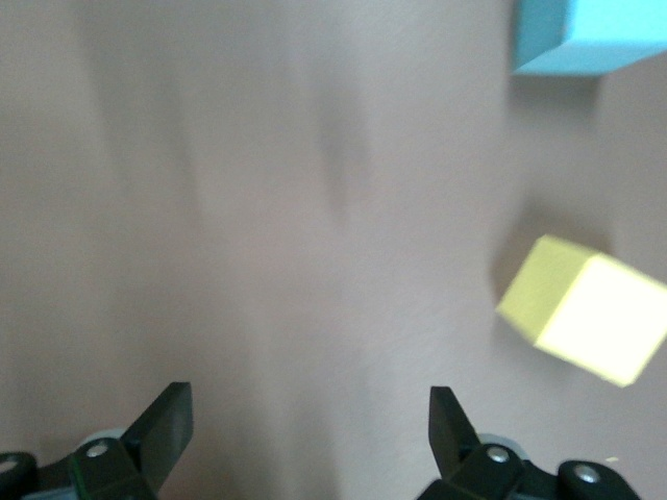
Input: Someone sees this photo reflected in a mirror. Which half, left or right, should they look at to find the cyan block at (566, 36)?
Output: left
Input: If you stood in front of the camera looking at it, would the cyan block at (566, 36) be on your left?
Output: yes
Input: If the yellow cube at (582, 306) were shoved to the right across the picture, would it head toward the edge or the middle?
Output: the edge
